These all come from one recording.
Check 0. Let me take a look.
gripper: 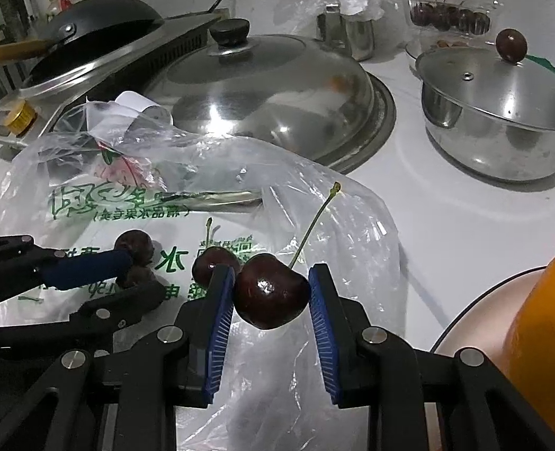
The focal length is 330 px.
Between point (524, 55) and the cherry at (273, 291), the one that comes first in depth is the cherry at (273, 291).
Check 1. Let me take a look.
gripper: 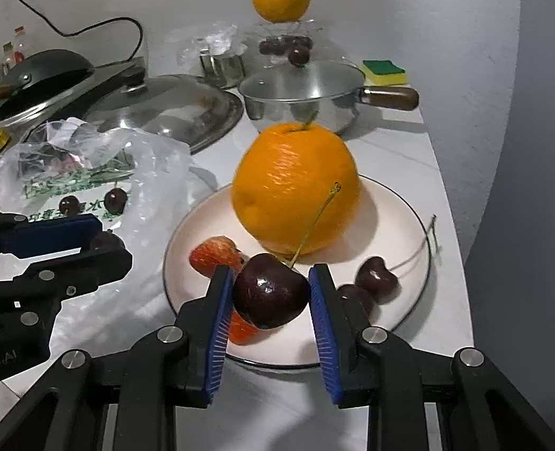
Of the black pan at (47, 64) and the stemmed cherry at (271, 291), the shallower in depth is the stemmed cherry.
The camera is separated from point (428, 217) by 0.273 meters.
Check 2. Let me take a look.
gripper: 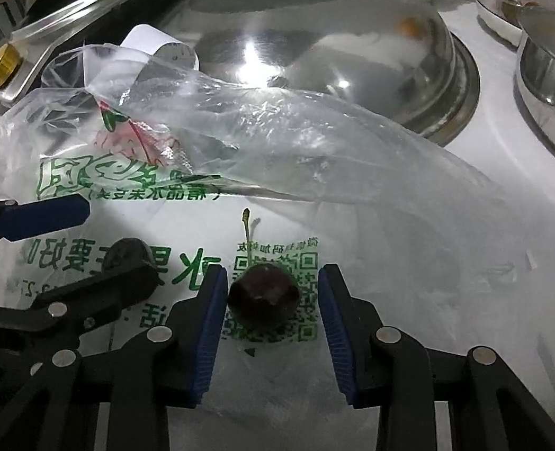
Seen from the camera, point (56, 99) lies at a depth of 0.160 meters.
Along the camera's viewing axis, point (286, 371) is 0.121 meters out.
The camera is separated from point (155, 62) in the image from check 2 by 0.140 meters.
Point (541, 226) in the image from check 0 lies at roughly 0.183 meters from the camera.
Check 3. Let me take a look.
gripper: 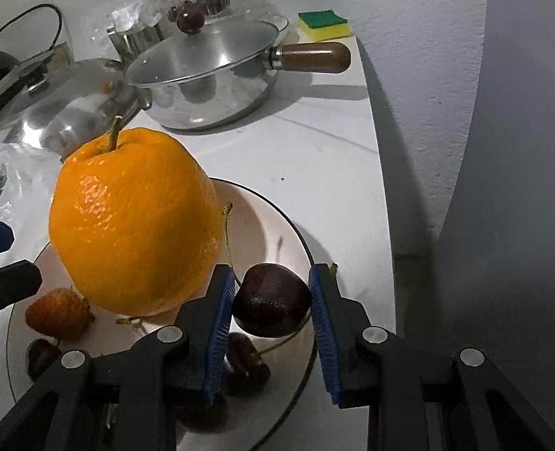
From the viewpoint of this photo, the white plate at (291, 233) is 0.165 meters away.
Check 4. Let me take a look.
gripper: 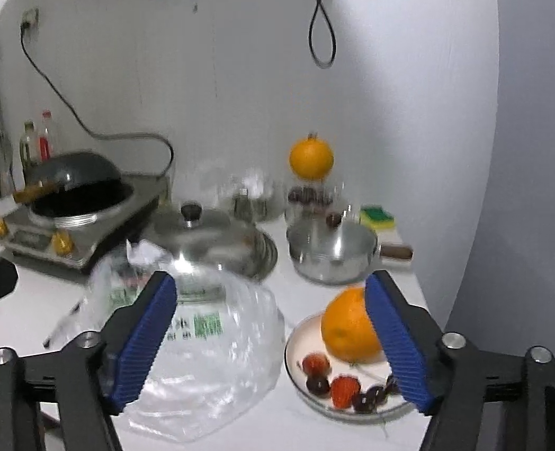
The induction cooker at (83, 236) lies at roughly 0.528 meters from the camera.
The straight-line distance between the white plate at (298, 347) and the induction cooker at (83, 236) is 0.423 meters.
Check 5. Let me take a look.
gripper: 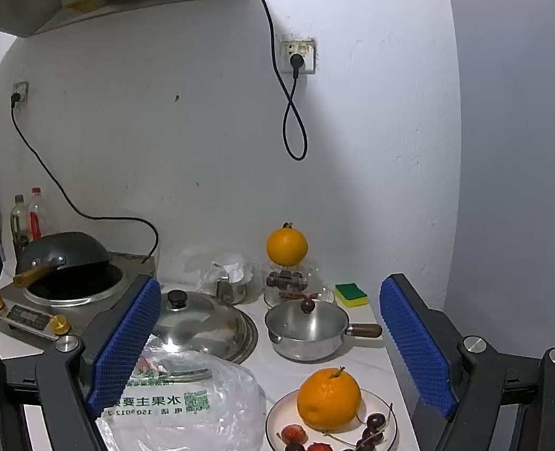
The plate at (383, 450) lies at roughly 0.346 meters from the camera.
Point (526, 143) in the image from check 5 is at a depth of 0.370 meters.
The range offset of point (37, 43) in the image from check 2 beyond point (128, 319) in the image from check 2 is 0.069 meters.
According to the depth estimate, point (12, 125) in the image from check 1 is 0.424 meters from the camera.
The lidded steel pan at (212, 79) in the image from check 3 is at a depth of 0.249 meters.
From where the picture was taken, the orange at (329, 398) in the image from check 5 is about 0.393 meters away.
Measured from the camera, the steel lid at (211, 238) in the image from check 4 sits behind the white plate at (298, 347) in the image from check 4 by 0.180 meters.
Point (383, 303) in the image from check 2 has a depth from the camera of 0.129 meters.
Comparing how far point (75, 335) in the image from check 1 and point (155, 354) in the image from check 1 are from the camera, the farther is point (75, 335) in the image from check 1.
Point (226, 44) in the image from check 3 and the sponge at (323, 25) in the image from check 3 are 0.195 meters apart.
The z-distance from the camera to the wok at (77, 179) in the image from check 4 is 0.652 meters.
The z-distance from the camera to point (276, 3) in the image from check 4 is 0.654 meters.
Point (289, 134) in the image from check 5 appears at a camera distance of 0.817 meters.
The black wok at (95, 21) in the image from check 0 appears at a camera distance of 0.399 meters.
